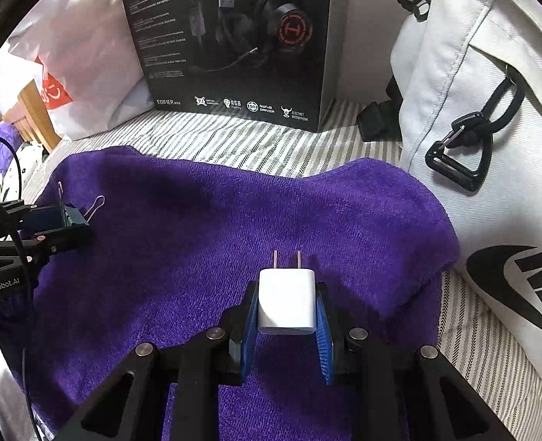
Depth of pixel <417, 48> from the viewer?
around 10.5 cm
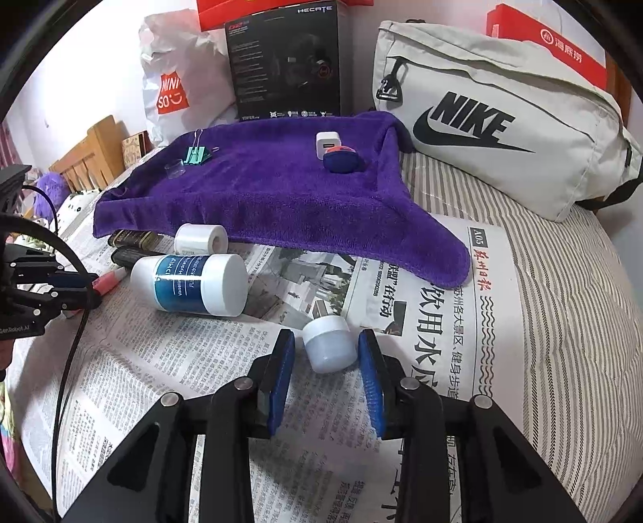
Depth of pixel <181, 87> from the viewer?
around 28.5 cm
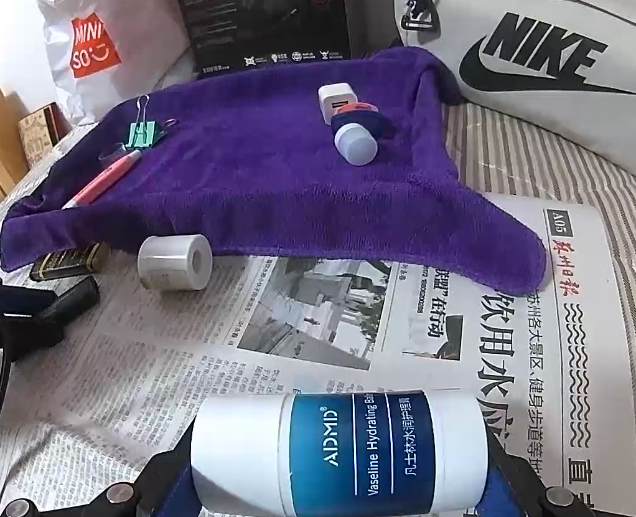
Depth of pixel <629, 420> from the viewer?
around 10.5 cm
